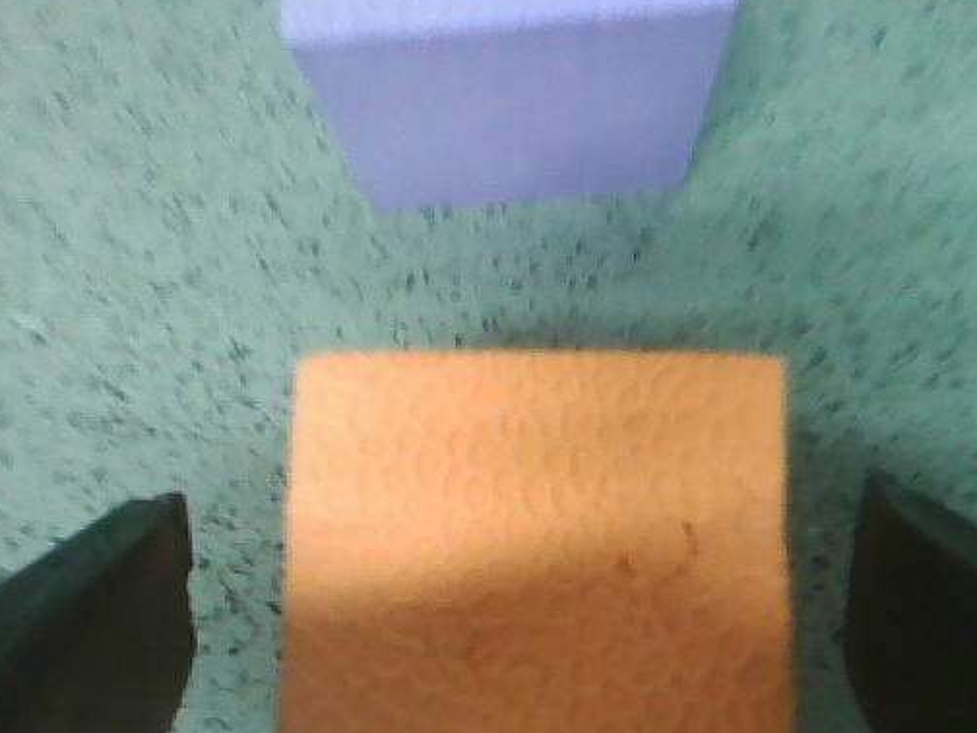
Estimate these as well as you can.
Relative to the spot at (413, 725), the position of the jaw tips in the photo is higher.
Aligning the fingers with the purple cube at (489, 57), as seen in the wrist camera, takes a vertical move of 0.06 m up.
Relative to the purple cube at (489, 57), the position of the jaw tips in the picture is lower.
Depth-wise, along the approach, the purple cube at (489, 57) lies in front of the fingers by 0.04 m.
